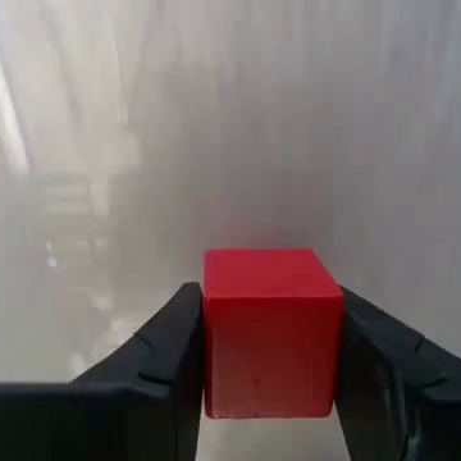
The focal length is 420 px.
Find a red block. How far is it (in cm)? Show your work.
Position in the image: (268, 329)
Endpoints: (205, 333), (338, 333)
Apparent span = 338 - 205 = 133 px
True span ≈ 2.8 cm
Distance from the camera = focal length * true span / apparent span = 420 * 2.8 / 133 = 8.8 cm
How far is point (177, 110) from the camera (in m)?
0.11
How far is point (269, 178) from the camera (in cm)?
12.1
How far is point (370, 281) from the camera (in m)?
0.13
